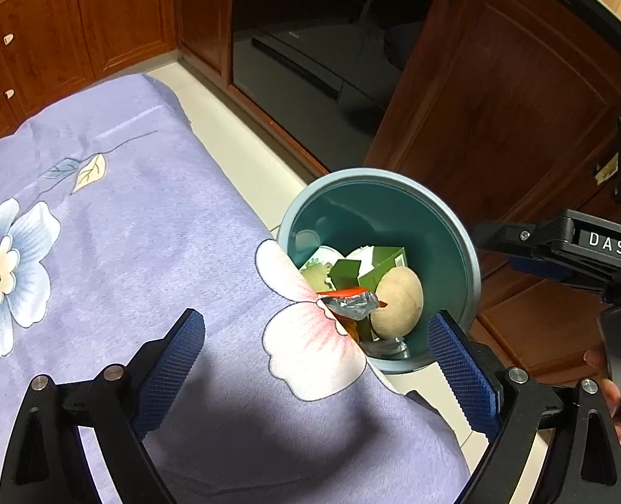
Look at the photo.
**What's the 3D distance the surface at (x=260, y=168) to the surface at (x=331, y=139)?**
28.2 centimetres.

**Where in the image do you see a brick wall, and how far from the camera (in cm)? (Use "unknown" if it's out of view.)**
unknown

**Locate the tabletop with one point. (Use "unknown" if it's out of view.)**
(x=131, y=220)

